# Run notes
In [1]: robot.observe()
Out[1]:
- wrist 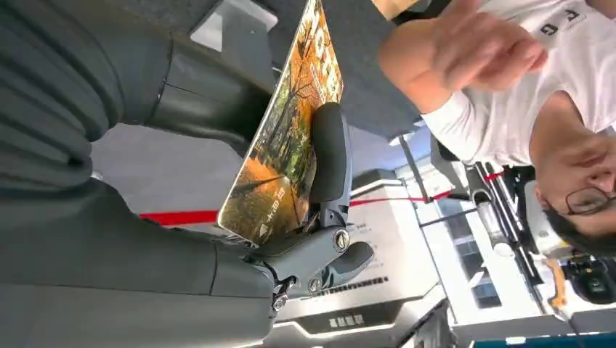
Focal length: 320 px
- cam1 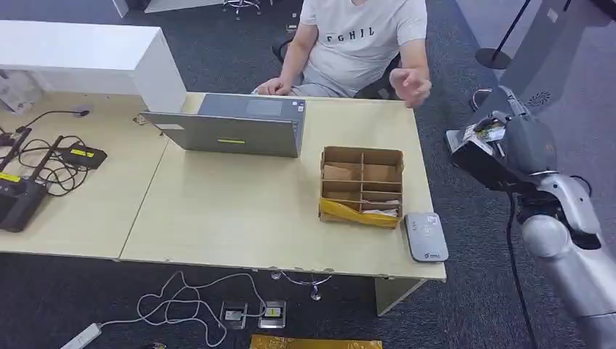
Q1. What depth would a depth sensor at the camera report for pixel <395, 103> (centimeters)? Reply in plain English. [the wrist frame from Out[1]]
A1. Along the camera's viewing axis, pixel <395, 103> is 306 cm out.

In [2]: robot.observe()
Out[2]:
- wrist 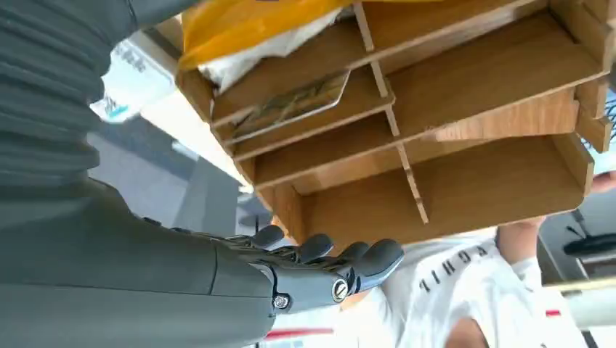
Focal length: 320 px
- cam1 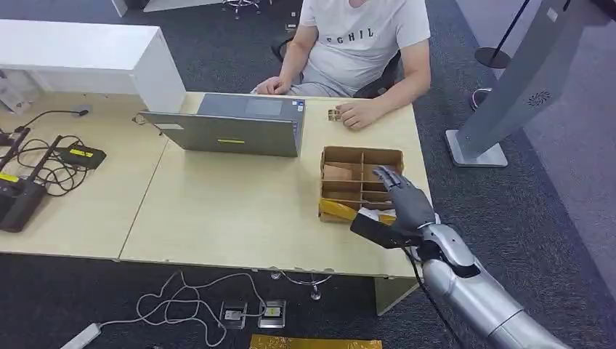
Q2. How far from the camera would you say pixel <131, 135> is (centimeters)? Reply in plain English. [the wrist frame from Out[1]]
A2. From the lens, pixel <131, 135> is about 222 cm away.

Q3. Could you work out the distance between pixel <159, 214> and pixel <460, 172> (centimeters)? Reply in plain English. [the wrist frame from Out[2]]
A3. Pixel <159, 214> and pixel <460, 172> are 246 cm apart.

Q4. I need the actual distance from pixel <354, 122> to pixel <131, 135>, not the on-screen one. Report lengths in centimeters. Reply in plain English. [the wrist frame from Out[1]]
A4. The real-world distance between pixel <354, 122> and pixel <131, 135> is approximately 201 cm.

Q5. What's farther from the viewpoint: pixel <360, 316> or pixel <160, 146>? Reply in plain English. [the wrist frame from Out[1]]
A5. Measured from the camera, the farther of pixel <360, 316> and pixel <160, 146> is pixel <360, 316>.

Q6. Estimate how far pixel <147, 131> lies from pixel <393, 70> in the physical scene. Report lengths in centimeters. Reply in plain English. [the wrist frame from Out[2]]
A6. Pixel <393, 70> and pixel <147, 131> sit about 154 cm from each other.

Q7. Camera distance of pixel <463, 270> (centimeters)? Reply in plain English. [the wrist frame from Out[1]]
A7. The estimated depth of pixel <463, 270> from the camera is 513 cm.

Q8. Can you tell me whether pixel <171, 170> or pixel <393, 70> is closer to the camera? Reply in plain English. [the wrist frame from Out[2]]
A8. When pixel <171, 170> and pixel <393, 70> are compared by distance to the camera, the closer is pixel <393, 70>.

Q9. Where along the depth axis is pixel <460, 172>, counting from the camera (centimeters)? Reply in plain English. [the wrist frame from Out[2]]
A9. Seen from the camera, pixel <460, 172> lies at a depth of 23 cm.

